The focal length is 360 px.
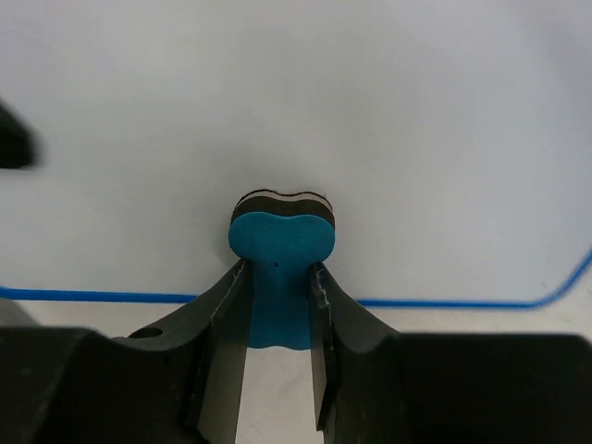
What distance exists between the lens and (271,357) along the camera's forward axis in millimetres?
228

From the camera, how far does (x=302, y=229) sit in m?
0.131

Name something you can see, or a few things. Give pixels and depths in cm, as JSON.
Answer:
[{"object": "eraser", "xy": [280, 242], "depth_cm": 13.3}]

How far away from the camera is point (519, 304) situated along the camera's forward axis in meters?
0.214

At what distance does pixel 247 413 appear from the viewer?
23.0cm

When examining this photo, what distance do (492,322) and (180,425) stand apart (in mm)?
207

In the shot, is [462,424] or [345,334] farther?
[345,334]

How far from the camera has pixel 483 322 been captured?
0.217 m

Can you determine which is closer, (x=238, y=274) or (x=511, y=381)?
(x=511, y=381)

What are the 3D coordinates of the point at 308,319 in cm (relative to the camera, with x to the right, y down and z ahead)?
(0.5, 3.8, 14.9)

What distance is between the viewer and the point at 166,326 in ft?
0.269

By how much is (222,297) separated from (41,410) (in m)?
0.072

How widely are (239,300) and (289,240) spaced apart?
0.106 feet

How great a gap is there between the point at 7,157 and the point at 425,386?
13.7 centimetres

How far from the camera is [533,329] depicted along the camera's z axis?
0.702 ft

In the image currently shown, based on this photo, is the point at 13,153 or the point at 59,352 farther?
the point at 13,153

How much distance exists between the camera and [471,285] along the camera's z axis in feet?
0.691

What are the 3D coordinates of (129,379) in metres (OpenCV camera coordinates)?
(-0.021, 0.019, 0.045)
